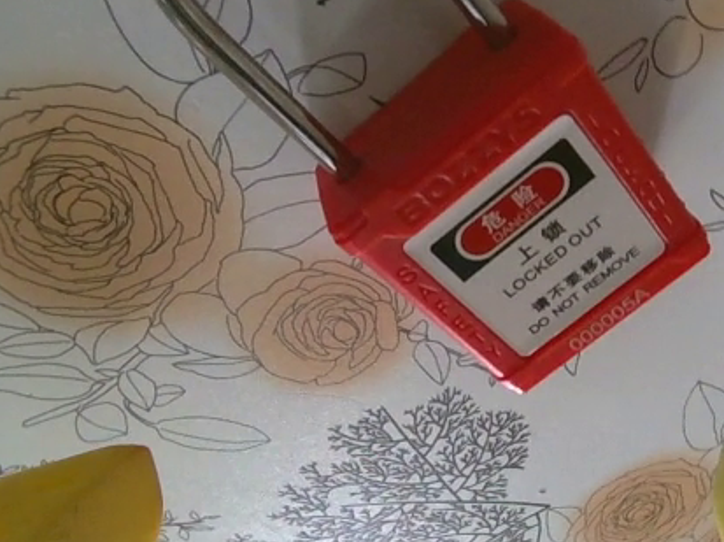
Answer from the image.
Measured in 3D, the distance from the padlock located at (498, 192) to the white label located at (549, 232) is 11 mm.
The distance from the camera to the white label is 93 mm.
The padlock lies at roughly 88 mm from the camera.
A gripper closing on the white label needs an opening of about 27 mm.
